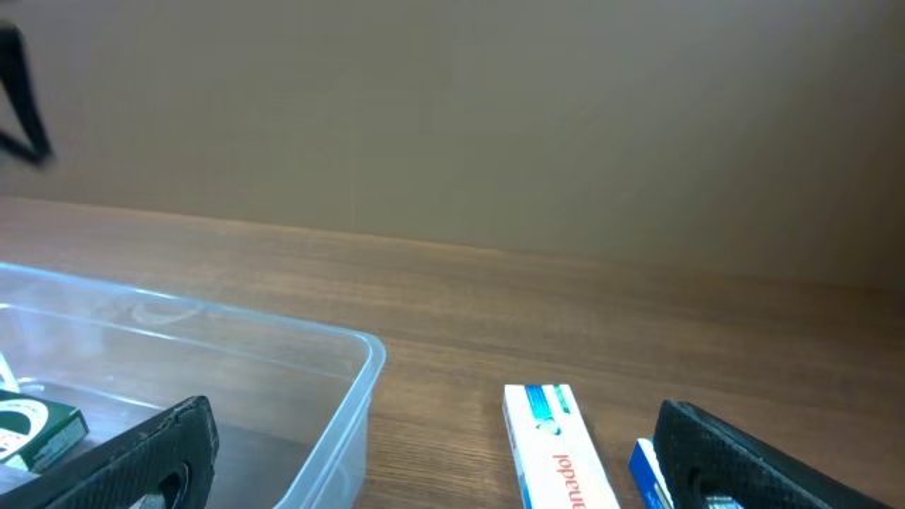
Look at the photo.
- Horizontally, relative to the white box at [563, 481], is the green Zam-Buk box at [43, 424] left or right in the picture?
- left
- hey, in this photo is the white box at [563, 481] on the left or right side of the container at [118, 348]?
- right
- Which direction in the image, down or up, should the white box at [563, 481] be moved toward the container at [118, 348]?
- up
